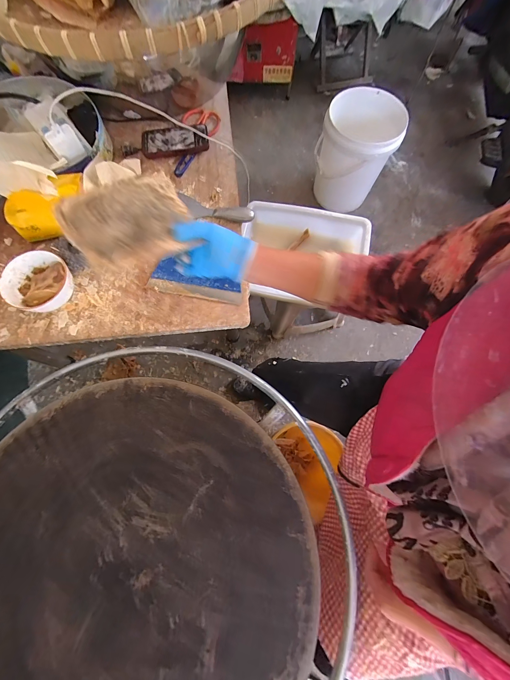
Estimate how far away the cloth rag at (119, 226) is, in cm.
36.9
